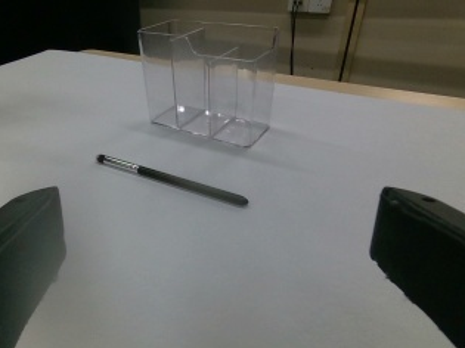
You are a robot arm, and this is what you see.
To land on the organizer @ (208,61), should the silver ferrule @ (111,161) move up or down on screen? up
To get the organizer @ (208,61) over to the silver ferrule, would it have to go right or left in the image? left
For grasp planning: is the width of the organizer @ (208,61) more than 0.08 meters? Yes
